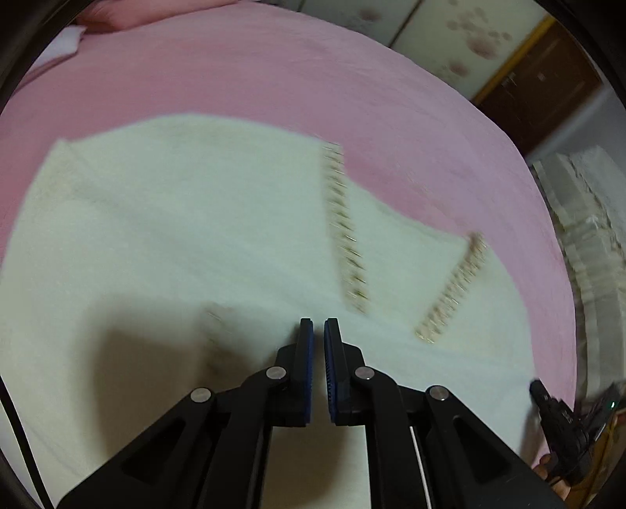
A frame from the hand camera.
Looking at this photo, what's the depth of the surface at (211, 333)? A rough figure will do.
about 12 cm
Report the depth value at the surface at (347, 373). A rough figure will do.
about 8 cm
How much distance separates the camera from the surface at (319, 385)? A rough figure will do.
about 12 cm
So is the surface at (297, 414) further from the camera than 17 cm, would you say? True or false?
false
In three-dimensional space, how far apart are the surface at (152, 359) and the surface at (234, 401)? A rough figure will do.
about 7 cm
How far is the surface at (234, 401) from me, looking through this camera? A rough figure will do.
about 6 cm
